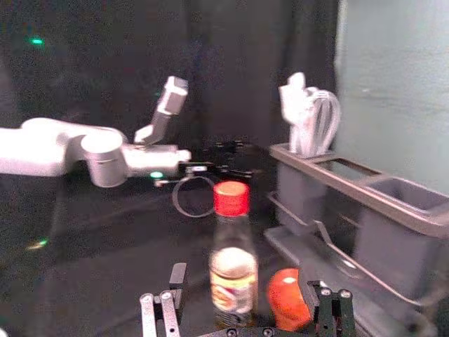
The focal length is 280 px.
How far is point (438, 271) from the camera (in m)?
0.244
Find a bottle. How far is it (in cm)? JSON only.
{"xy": [233, 261], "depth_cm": 25.4}
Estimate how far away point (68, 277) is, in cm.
39.1
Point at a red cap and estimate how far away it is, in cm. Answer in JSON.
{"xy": [231, 194], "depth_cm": 24.3}
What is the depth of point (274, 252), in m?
0.434
